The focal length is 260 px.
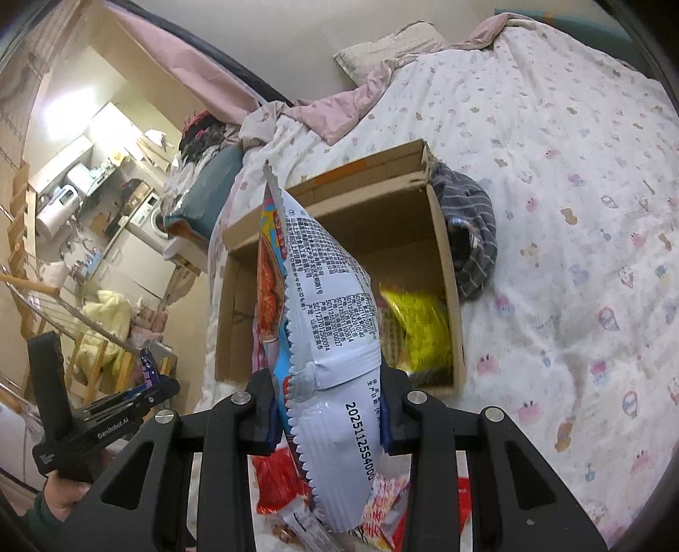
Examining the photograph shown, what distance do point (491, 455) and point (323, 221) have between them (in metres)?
0.263

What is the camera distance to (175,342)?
173.1cm

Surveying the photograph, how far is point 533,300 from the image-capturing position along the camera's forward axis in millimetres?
216

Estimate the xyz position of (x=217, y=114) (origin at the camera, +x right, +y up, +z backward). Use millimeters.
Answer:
(-453, 685, -836)

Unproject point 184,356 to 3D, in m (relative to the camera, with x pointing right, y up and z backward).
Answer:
(-0.987, -0.500, -1.542)

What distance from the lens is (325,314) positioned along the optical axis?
3.42 inches

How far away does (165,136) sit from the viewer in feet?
7.661

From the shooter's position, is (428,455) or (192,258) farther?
(192,258)

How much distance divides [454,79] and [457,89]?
0.082m

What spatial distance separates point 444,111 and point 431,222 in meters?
0.410

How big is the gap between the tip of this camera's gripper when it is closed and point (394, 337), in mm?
146

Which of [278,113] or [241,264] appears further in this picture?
[278,113]

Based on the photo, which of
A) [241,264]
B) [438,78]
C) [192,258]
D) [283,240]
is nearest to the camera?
[283,240]

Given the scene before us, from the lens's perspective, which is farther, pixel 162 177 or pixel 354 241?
pixel 162 177

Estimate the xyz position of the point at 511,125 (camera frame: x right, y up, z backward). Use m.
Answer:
(0.340, 0.293, -0.332)

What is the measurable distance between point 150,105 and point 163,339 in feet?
9.326

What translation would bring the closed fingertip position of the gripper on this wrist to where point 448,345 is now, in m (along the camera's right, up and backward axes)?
(0.108, -0.021, -0.086)

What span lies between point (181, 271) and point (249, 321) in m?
2.550

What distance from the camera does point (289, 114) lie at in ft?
2.756

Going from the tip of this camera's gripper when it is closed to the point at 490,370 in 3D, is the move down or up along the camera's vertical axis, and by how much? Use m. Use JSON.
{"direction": "down", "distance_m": 0.051}

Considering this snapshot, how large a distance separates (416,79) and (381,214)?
0.676m

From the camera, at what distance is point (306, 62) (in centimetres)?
112.9

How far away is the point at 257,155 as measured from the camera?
2.178ft

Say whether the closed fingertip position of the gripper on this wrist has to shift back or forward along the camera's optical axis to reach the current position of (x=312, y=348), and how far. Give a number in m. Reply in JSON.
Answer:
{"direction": "back", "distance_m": 0.048}

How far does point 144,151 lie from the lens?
7.195ft

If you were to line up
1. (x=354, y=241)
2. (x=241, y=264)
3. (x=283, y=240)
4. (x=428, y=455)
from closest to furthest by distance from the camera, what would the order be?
1. (x=428, y=455)
2. (x=283, y=240)
3. (x=354, y=241)
4. (x=241, y=264)

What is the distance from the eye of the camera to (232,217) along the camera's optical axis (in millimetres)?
576
